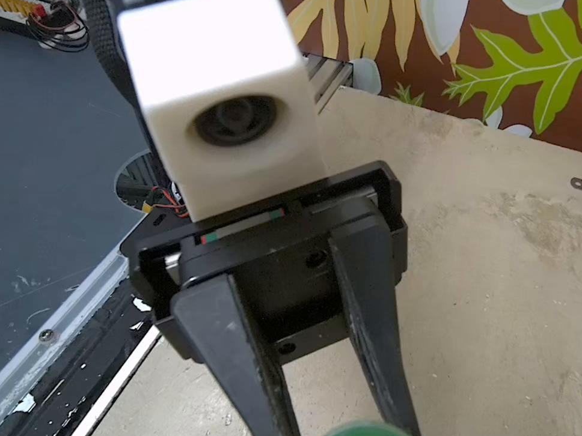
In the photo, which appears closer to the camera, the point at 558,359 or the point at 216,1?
the point at 216,1

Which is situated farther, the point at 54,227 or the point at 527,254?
the point at 54,227

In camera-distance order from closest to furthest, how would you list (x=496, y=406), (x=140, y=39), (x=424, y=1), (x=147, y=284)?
(x=140, y=39)
(x=147, y=284)
(x=496, y=406)
(x=424, y=1)

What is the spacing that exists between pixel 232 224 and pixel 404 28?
494mm

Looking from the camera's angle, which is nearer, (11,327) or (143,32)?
(143,32)

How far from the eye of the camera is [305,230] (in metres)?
0.14

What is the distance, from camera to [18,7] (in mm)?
689

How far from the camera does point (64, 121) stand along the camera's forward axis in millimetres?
553

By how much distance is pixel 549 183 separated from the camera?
445 mm

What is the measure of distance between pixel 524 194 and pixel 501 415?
254 mm

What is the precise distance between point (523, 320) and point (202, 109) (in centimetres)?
35.7

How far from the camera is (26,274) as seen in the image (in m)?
0.41

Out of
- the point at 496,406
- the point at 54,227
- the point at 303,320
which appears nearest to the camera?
the point at 303,320

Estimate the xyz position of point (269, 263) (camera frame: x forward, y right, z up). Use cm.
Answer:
(14.2, -0.6, -1.5)

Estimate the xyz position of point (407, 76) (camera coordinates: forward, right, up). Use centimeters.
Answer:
(58.8, 17.5, 19.2)

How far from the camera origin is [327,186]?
15.6cm

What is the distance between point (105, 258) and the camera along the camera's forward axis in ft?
1.35

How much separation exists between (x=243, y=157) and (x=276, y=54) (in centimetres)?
2.8

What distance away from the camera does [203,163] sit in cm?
9.9

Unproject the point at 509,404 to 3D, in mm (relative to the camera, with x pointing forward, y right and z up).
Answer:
(289, 175, -139)

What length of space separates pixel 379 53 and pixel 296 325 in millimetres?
510

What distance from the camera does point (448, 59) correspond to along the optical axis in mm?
544

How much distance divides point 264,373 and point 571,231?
419 millimetres
